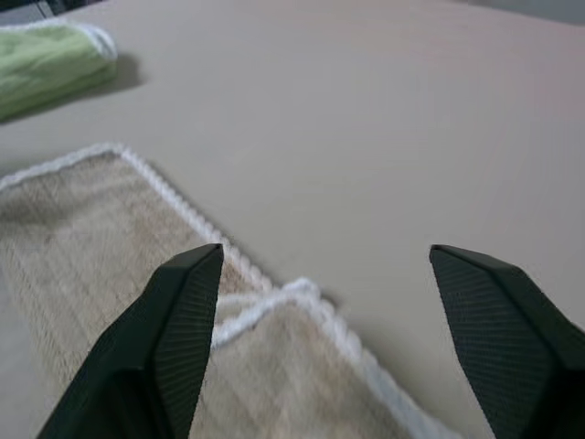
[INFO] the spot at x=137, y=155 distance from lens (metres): 0.262
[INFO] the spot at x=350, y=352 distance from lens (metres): 0.148
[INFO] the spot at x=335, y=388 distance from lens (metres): 0.138
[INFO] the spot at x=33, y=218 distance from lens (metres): 0.223
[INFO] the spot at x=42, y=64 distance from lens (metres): 0.345
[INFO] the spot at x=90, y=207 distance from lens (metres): 0.224
